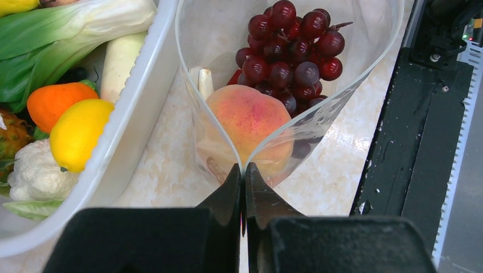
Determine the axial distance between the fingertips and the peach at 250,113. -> 0.03 m.
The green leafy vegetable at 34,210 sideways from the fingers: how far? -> 0.21 m left.
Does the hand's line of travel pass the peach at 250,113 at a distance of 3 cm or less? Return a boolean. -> True
